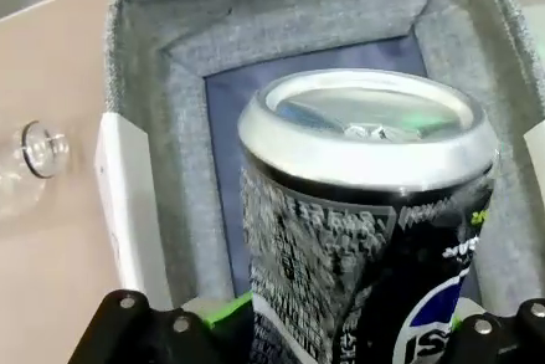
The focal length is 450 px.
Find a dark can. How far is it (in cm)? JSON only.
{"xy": [368, 177], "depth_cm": 7.8}
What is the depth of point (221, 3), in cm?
28.3
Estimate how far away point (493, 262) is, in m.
0.265
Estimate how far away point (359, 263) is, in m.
0.085
